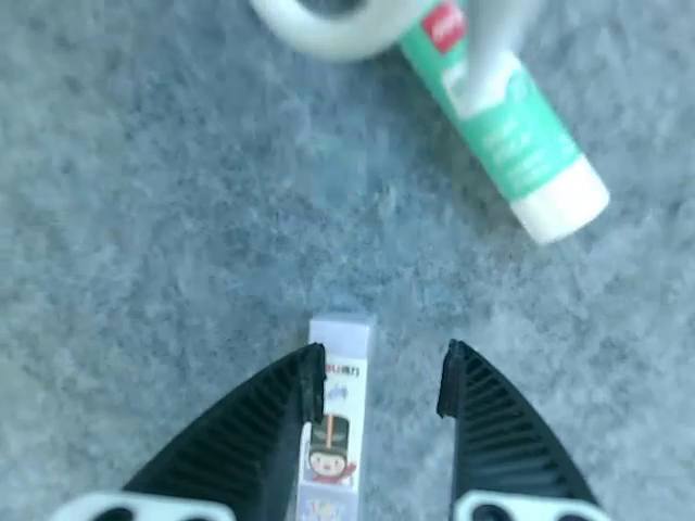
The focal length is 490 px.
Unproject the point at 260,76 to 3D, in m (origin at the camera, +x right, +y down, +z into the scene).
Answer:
(-0.026, -0.047, 0.125)

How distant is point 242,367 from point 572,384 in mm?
91

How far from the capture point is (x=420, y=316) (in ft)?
0.435

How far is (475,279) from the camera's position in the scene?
0.131 m

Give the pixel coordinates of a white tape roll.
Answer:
[338, 24]

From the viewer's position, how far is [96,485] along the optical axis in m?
0.141

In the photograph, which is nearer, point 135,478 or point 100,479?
point 135,478

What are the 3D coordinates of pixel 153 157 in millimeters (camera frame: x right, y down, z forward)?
(-54, -27, 128)

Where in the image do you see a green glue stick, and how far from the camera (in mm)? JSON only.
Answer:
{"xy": [509, 136], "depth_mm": 111}

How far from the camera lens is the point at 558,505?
2.96 inches

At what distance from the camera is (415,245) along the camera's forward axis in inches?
5.12

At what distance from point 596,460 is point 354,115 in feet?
0.380

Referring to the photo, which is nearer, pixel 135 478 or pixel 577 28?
pixel 135 478

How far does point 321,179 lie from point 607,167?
0.242 ft

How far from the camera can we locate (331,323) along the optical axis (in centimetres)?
12.5

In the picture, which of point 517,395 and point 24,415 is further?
point 24,415

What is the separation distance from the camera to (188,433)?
0.091 metres

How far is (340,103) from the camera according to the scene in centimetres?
12.5

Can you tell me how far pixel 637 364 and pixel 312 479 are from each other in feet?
0.305

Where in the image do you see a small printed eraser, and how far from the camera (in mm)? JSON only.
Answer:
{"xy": [336, 424], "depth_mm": 124}
